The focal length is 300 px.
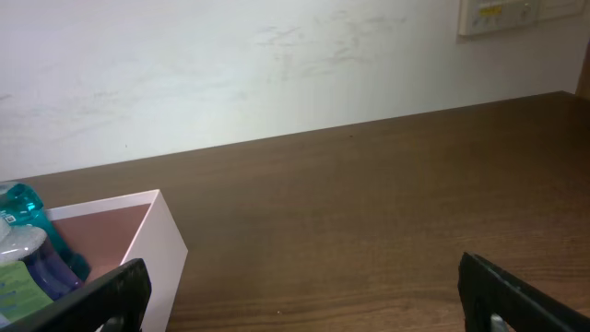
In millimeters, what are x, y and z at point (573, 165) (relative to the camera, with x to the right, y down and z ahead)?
(373, 1, 392)

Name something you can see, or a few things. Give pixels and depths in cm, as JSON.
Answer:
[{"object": "pale wall plate", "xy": [502, 14], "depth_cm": 52.8}]

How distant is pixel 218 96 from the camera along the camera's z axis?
58.8 centimetres

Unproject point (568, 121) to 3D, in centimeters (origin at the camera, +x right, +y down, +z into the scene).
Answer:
(46.2, -7.3, 49.6)

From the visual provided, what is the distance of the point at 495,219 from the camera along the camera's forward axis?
0.33 meters

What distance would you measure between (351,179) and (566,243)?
0.24 m

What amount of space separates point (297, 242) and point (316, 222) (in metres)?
0.04

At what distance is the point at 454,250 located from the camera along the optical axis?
30.4 cm

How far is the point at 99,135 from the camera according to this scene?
2.037 feet

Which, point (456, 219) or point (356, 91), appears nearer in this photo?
point (456, 219)

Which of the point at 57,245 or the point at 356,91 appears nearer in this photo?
the point at 57,245

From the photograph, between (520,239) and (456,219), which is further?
(456,219)

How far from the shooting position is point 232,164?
550 millimetres

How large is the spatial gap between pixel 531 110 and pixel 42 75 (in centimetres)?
91.8

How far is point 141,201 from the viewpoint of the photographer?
1.050ft

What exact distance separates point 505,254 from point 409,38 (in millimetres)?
409

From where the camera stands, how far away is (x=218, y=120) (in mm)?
613

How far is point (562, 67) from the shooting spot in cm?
58.1
